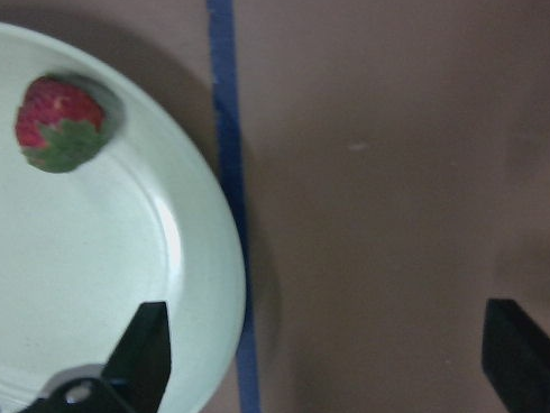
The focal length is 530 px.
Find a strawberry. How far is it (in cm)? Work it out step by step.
Pixel: (60, 119)
Endpoints: (40, 169), (80, 87)
Size in the image = sqrt((80 - 40)^2 + (169 - 87)^2) = 91 px
Physical size ≈ 3.2 cm
Distance = focal length * physical size / size in the image = 530 * 3.2 / 91 = 18.6 cm
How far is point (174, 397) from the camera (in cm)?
22.9
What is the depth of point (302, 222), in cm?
21.0
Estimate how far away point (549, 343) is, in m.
0.118
